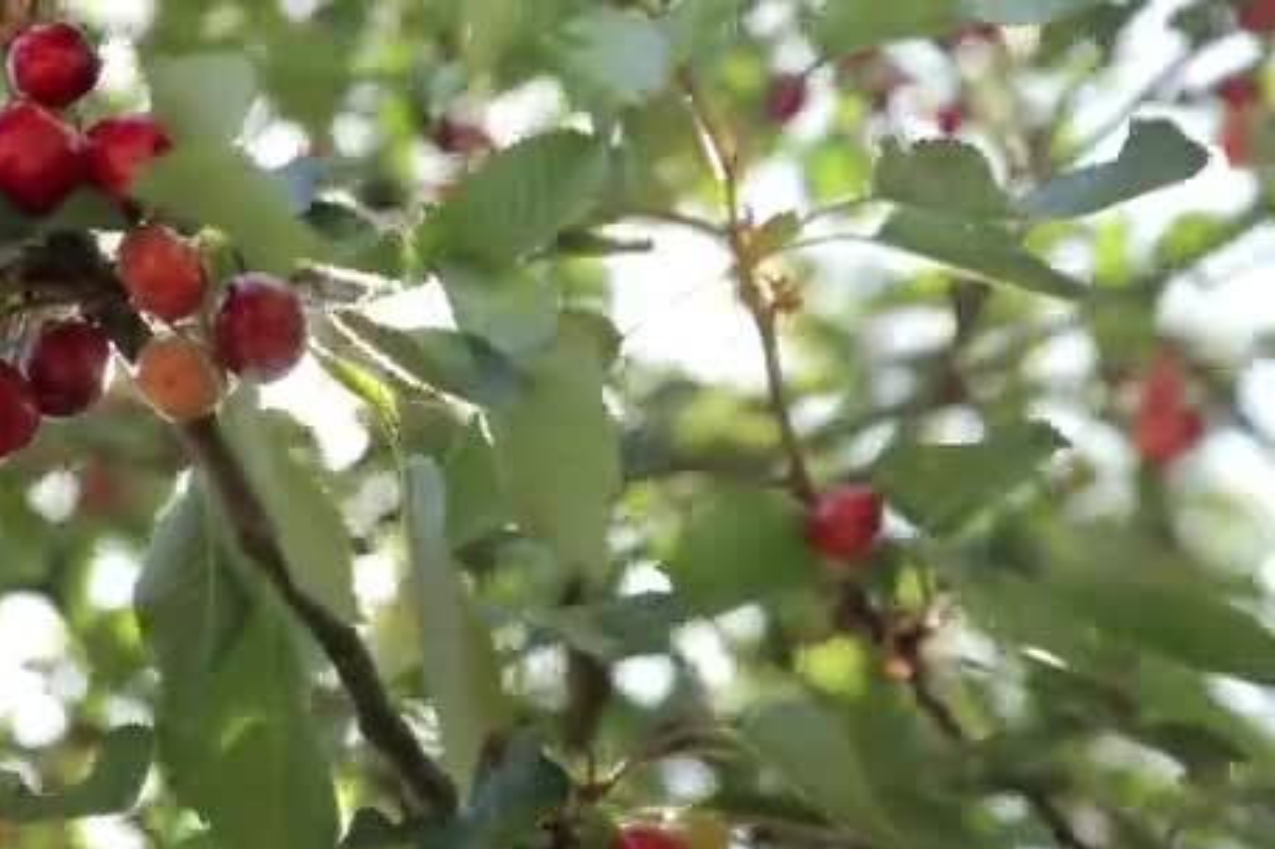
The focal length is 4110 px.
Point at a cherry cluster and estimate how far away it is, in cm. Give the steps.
Location: (141, 270)
Endpoints: (7, 51), (180, 421)
Apparent size = √((180 − 7)² + (421 − 51)²) = 408 px
Real size ≈ 6.5 cm
Distance = focal length × real size / apparent size = 4110 × 6.5 / 408 = 65.5 cm
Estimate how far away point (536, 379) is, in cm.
66.5
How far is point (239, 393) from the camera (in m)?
0.66
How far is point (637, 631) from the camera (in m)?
0.76
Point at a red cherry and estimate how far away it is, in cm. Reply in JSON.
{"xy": [29, 155], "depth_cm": 64.4}
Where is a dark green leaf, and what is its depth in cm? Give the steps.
Location: (449, 631)
Endpoints: (413, 458), (469, 783)
Apparent size = √((469 − 413)² + (783 − 458)²) = 330 px
Real size ≈ 5.5 cm
Distance = focal length × real size / apparent size = 4110 × 5.5 / 330 = 68.5 cm
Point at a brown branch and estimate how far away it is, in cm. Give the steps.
Location: (320, 623)
Endpoints: (189, 424), (446, 813)
Apparent size = √((446 − 189)² + (813 − 424)²) = 466 px
Real size ≈ 8.3 cm
Distance = focal length × real size / apparent size = 4110 × 8.3 / 466 = 73.2 cm
